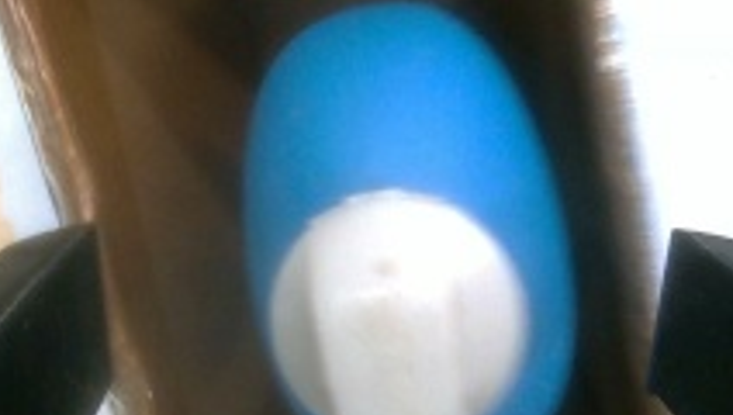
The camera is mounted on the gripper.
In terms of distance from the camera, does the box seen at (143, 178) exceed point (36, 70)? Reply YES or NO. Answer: YES
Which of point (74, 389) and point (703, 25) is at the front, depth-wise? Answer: point (74, 389)
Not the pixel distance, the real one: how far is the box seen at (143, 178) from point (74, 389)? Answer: ~7.8 centimeters
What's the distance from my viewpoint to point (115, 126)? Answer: ~15.5 centimeters
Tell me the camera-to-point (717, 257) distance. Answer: ~9.2 centimeters
